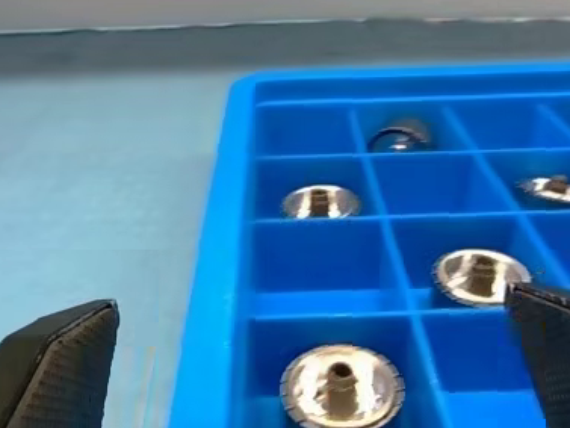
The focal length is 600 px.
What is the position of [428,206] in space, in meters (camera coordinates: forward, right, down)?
(0.282, 0.067, -0.003)

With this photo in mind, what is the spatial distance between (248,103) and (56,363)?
0.710 ft

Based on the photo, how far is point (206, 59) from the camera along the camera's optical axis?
50.7cm

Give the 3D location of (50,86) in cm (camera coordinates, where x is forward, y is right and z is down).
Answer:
(45.9, -18.3, -9.9)

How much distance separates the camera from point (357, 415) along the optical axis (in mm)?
160

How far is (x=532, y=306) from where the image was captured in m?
0.098

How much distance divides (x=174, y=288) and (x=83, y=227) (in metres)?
0.070

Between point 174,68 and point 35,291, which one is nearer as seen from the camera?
point 35,291

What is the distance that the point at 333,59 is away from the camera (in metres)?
0.504

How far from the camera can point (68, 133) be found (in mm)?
382

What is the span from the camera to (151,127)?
15.34 inches

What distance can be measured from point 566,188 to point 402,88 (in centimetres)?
9.7

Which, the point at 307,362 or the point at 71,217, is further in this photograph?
the point at 71,217

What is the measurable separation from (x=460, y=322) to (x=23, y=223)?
0.710 ft

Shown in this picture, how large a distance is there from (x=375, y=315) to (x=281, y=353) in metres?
0.031

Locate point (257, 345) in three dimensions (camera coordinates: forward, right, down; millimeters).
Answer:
(180, -8, 40)

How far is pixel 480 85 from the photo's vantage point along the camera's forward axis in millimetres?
317

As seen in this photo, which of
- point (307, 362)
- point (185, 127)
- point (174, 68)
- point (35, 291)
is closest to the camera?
point (307, 362)

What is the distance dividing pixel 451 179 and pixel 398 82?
6.6 centimetres

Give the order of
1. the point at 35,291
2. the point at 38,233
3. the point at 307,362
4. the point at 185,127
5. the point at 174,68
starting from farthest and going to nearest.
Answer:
the point at 174,68
the point at 185,127
the point at 38,233
the point at 35,291
the point at 307,362

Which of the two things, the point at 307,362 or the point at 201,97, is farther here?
the point at 201,97

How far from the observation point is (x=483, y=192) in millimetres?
261

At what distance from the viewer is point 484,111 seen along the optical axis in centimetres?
31.9
